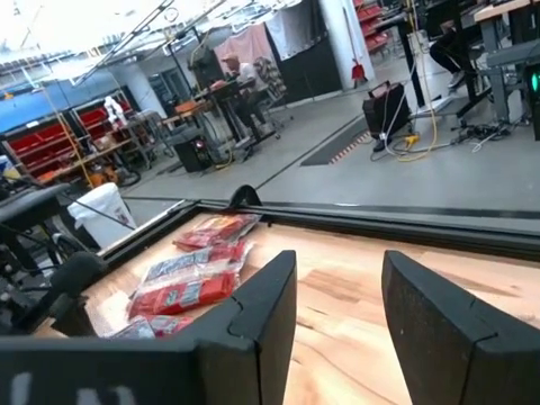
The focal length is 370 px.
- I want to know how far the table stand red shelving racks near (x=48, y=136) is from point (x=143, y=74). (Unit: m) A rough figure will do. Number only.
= 1.5
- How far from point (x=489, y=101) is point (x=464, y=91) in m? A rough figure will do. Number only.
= 0.5
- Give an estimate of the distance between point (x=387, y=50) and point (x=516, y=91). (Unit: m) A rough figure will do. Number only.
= 3.4
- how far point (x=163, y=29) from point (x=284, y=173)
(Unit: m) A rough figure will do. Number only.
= 3.0
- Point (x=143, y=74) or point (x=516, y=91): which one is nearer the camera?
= point (x=516, y=91)
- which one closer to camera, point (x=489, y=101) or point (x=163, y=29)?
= point (x=489, y=101)
